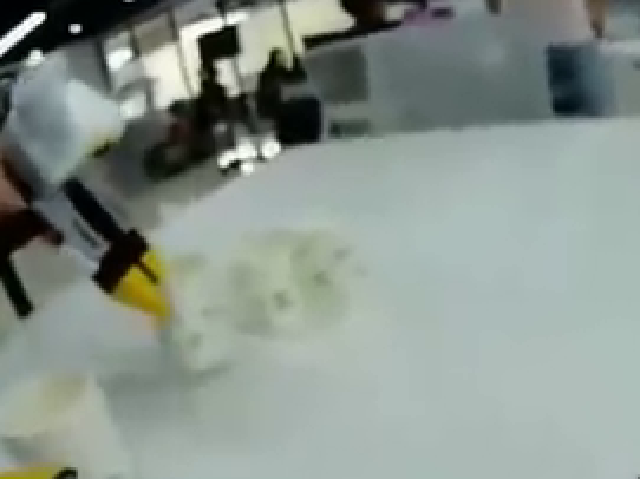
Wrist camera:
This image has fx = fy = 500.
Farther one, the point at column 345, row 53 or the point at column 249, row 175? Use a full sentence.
Measured from the camera, the farther of the point at column 345, row 53 and the point at column 249, row 175 is the point at column 345, row 53.
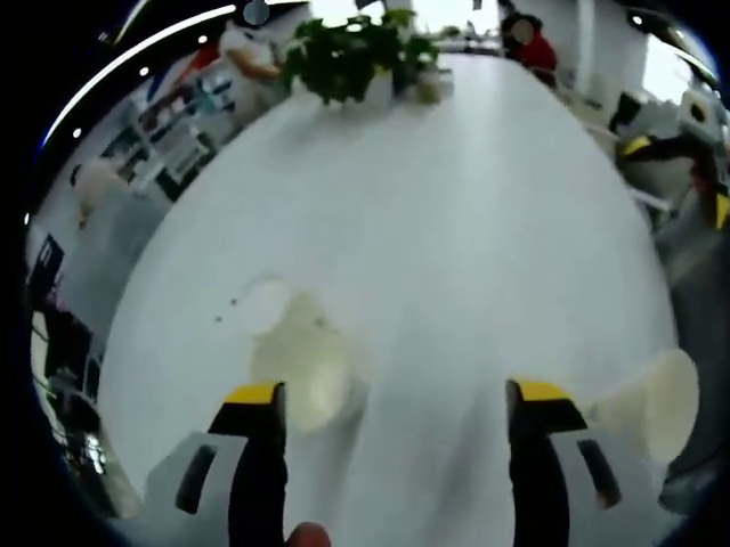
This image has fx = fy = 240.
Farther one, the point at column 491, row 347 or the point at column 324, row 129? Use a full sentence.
Measured from the camera, the farther of the point at column 491, row 347 and the point at column 324, row 129 is the point at column 324, row 129.
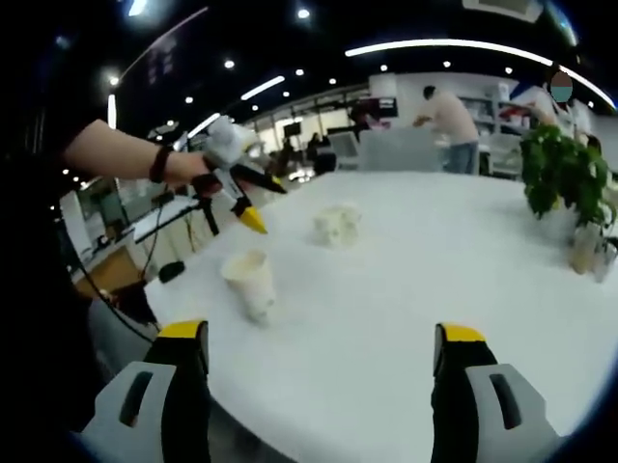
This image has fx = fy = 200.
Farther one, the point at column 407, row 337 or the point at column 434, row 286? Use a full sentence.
Measured from the camera, the farther of the point at column 407, row 337 and the point at column 434, row 286 is the point at column 434, row 286.
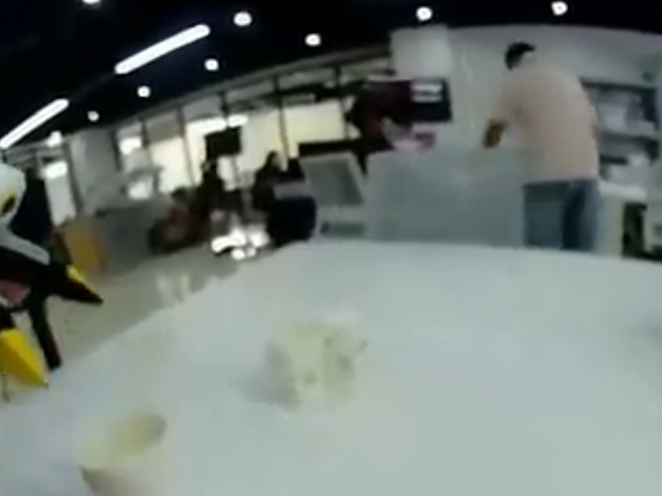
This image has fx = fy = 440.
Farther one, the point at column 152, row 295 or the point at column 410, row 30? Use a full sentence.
Measured from the camera, the farther of the point at column 152, row 295 and the point at column 410, row 30 is the point at column 410, row 30.
